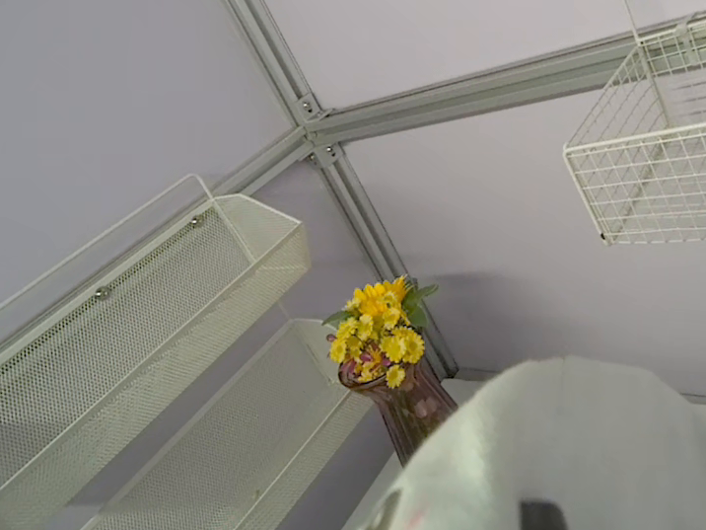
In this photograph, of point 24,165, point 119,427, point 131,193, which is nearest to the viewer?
point 119,427

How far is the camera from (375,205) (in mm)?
921

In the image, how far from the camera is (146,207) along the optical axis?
0.777 meters

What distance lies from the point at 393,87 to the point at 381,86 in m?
0.020

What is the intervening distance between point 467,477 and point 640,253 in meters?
0.630

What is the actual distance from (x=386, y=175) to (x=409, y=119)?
4.59 inches

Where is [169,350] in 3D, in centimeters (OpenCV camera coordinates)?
(-15.0, 6.3, 63.6)

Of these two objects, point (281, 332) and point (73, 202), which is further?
point (281, 332)

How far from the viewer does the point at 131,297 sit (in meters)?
0.753

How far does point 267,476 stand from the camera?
820 mm

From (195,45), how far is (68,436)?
42.4 cm

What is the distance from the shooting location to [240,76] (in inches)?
33.38

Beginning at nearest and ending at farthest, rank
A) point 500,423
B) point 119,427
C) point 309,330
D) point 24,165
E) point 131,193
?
point 500,423 → point 119,427 → point 24,165 → point 131,193 → point 309,330

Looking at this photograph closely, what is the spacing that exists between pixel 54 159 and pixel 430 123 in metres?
0.379

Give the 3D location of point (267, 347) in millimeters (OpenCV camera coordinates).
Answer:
(-91, 84, 839)

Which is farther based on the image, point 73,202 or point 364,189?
point 364,189

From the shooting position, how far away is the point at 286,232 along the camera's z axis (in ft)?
2.363

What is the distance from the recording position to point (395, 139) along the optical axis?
0.810 metres

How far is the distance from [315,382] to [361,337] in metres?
0.203

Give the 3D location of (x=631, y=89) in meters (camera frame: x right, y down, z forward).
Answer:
(0.239, -0.141, 0.525)

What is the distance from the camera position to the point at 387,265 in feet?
3.177

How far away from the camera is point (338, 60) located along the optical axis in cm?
79.4

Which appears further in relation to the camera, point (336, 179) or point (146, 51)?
point (336, 179)
